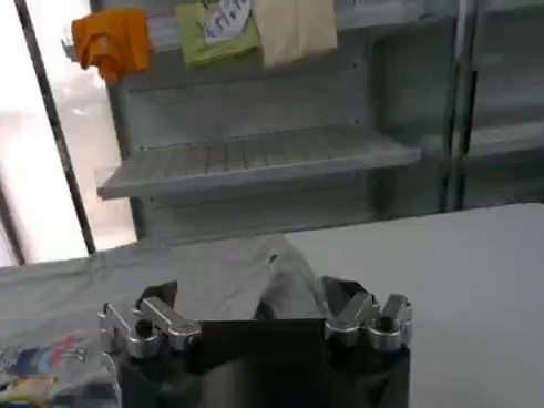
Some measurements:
Need depth of pixel [74, 126] from the camera. In metres, please.
roughly 1.48 meters

So how far away from us is pixel [319, 119] in this picture in metres?
roughly 1.37 meters

depth of pixel [170, 63]
In metres, please.
roughly 1.23 meters

So how far is pixel [284, 184] from pixel [319, 119] in metres?
roughly 0.27 meters

Compute the depth of pixel [284, 184] in camera coordinates. In metres, please.
roughly 1.41 meters

